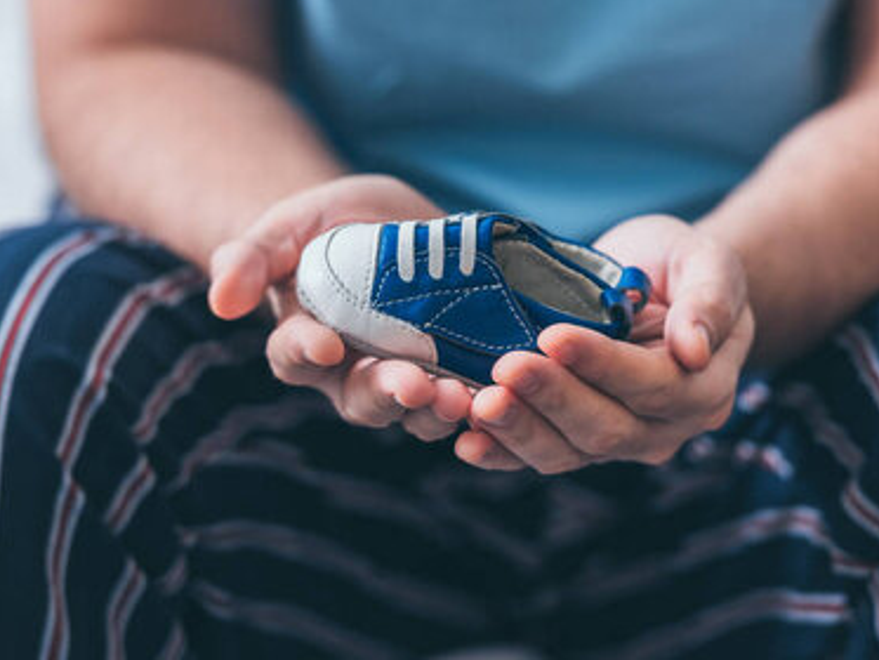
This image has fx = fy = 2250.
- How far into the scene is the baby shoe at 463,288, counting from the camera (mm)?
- 708 millimetres.
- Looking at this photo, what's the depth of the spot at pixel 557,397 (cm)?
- 67.5 centimetres.
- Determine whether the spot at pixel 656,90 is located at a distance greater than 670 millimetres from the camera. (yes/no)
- Yes.
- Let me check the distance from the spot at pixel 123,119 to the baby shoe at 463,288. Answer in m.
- 0.210 metres.
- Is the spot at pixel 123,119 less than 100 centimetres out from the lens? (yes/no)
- Yes.
